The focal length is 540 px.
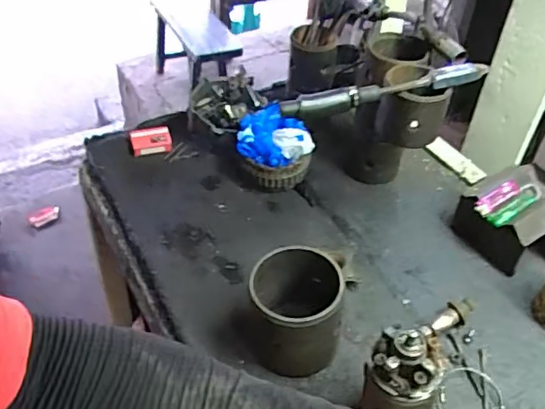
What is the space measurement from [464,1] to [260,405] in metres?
2.311

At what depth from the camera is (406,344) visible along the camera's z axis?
0.510 m

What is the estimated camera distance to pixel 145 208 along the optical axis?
2.859ft

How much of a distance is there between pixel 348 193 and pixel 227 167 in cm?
21.4

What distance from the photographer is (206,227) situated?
0.851m

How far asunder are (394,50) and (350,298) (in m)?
0.381

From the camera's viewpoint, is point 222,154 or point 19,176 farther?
point 19,176

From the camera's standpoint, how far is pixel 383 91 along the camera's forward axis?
2.239 ft

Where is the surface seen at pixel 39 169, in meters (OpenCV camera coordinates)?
(-1.122, -0.170, 2.677)

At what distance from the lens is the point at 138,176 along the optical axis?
36.31 inches

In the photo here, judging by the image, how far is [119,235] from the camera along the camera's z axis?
2.833ft

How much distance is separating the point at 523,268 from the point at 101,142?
2.366ft

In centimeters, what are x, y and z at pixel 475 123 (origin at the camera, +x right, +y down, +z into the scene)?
(40.8, -16.3, 106.7)

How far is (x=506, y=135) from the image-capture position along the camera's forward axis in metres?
1.007

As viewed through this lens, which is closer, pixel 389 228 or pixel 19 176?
pixel 389 228

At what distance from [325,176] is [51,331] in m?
0.655

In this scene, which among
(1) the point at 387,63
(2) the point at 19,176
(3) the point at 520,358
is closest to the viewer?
(3) the point at 520,358

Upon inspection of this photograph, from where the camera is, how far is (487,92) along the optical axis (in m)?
1.023

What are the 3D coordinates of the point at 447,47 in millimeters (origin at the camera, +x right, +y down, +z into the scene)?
(244, -218, 743)

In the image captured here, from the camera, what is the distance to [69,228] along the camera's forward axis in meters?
2.062

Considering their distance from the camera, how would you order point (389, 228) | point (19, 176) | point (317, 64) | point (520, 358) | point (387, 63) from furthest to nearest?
point (19, 176) → point (317, 64) → point (389, 228) → point (387, 63) → point (520, 358)

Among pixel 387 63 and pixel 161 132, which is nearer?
pixel 387 63

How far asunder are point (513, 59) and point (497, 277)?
416 mm
